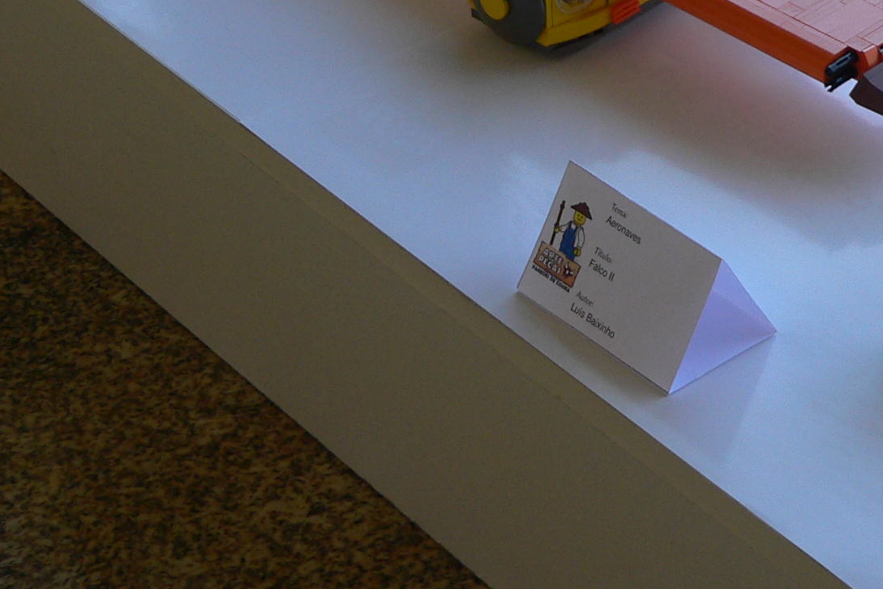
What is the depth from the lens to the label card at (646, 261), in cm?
126.9
